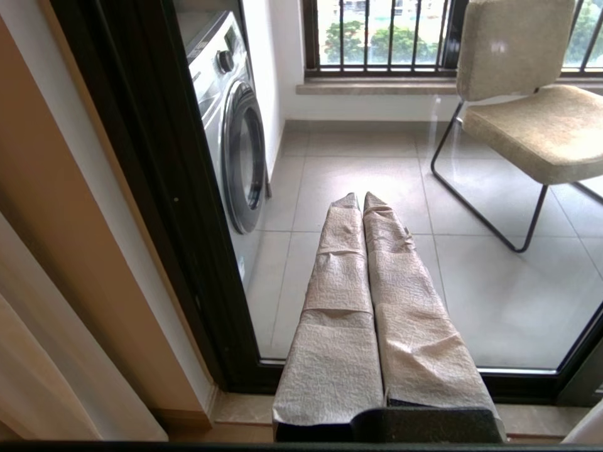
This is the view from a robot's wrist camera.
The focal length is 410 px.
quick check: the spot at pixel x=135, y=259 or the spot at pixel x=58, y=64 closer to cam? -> the spot at pixel x=58, y=64
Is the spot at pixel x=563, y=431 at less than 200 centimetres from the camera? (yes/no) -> yes
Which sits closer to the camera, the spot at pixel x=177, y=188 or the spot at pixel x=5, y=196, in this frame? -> the spot at pixel x=5, y=196
